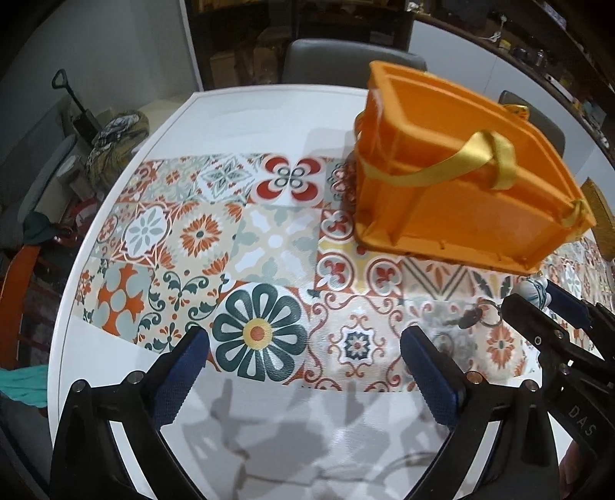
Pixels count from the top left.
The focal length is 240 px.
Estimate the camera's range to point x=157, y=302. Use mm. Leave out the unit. 220
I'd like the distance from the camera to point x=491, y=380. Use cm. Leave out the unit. 17.5
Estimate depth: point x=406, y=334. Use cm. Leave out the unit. 10.4
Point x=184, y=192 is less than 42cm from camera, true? Yes.
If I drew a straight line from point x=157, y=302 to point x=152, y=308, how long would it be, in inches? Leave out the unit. 0.3
